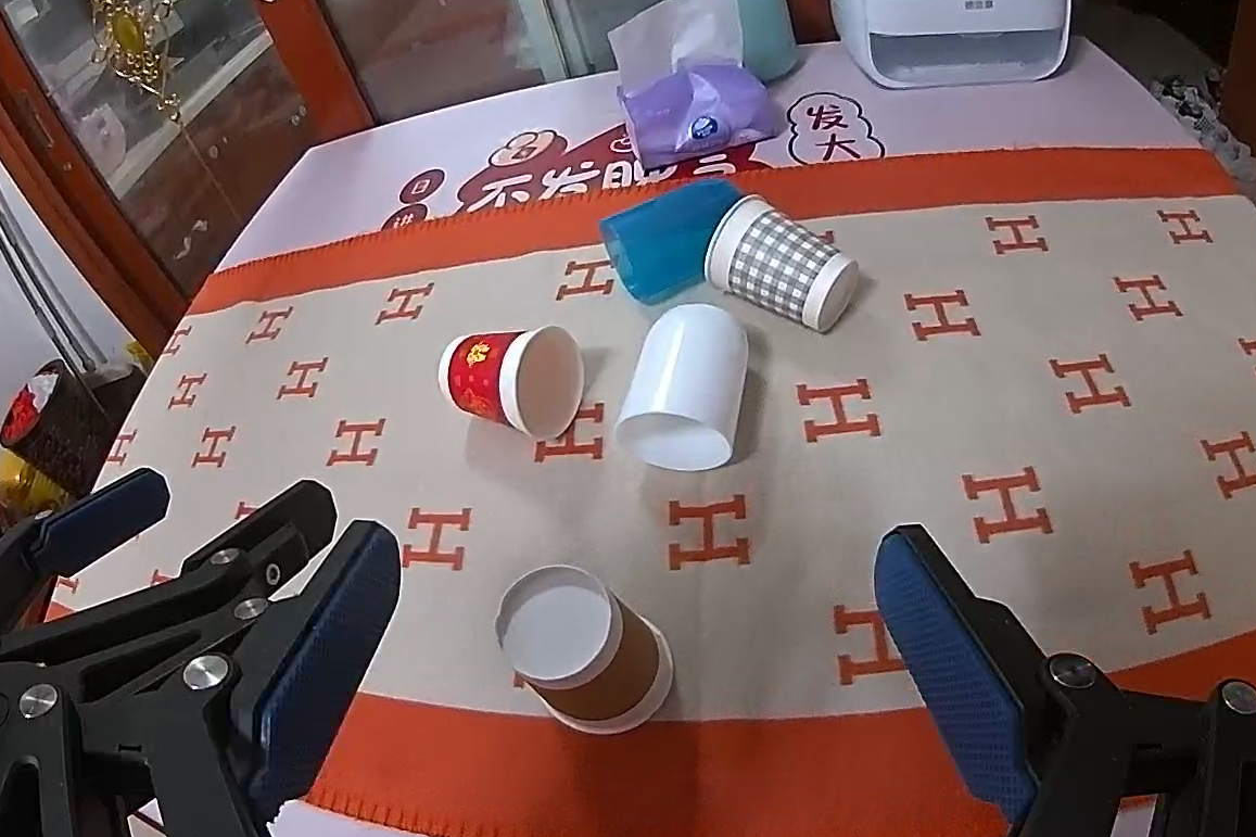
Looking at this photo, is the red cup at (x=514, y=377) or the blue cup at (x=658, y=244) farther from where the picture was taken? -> My answer is the blue cup.
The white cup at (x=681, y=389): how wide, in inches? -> Roughly 2.6 in.
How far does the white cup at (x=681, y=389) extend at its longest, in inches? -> It comes to about 4.1 in.
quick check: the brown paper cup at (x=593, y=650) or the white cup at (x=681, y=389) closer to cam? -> The nearer one is the brown paper cup.
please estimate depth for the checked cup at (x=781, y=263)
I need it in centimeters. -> 42.8 cm from the camera.
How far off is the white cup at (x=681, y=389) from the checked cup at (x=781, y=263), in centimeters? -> My estimate is 11.8 cm.
